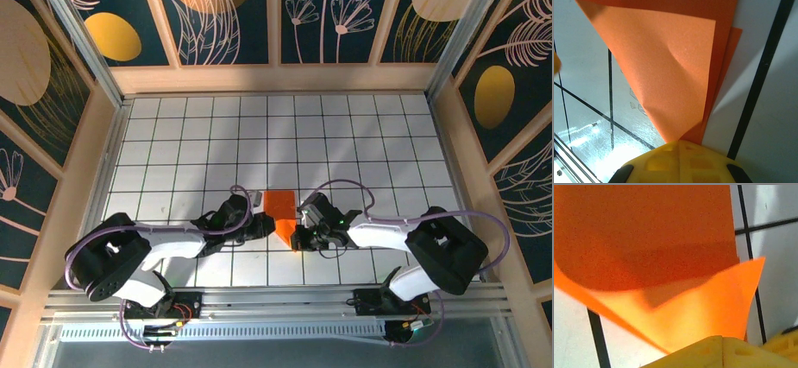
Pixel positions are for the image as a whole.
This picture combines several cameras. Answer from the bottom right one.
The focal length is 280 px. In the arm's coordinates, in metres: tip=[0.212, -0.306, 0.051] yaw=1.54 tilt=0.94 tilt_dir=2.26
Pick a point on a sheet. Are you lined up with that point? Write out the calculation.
Sheet: at (633, 187)
Where the gripper would land if it went straight down: (652, 334)
Gap right in the picture ≈ -0.013 m
Gap up in the picture ≈ 0.065 m
Picture right, in the arm's axes = (cos(yaw), sin(yaw)) = (cos(1.54), sin(1.54)) = (0.031, 1.000)
Picture up, in the arm's axes = (-sin(yaw), cos(yaw)) = (-1.000, 0.031)
Move = gap right × picture right + gap up × picture up = -0.013 × (0.031, 1.000) + 0.065 × (-1.000, 0.031) = (-0.065, -0.011) m
Goal = tip + move = (0.212, -0.306) + (-0.065, -0.011) = (0.147, -0.317) m
Length of the move = √((-0.065)² + (-0.011)²) = 0.066 m
Lined up (within 0.02 m)? 0.066 ≥ 0.02, so no
